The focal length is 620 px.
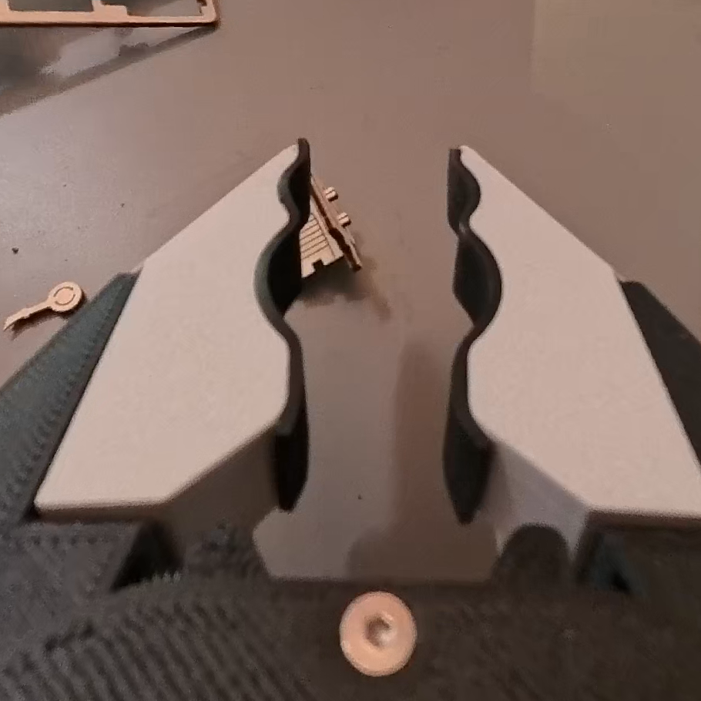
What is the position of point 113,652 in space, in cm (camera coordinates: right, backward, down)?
(-1.8, -5.7, 2.2)

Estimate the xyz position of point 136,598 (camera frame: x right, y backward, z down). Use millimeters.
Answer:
(-18, -59, 19)

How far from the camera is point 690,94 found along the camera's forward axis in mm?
215

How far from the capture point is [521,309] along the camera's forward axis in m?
0.087

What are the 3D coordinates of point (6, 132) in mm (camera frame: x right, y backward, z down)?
(-117, -206, -76)

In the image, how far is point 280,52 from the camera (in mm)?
220

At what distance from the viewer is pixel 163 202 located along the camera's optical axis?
0.649 feet

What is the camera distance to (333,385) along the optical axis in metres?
0.179

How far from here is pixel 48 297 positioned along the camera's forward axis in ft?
0.599

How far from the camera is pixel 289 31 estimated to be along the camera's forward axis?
0.224 m

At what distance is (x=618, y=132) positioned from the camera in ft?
0.686

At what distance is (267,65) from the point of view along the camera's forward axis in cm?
21.8
